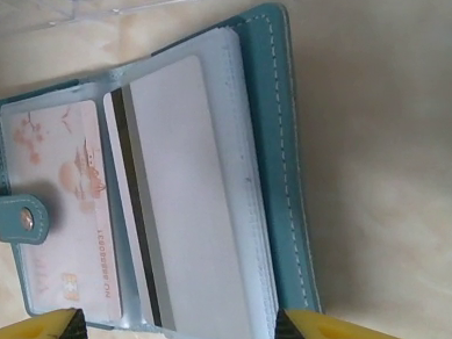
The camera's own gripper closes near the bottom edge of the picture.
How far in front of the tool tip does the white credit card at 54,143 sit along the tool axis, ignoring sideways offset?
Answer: 4.0 inches.
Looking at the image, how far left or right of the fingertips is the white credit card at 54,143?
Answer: Left: 2.0 inches.
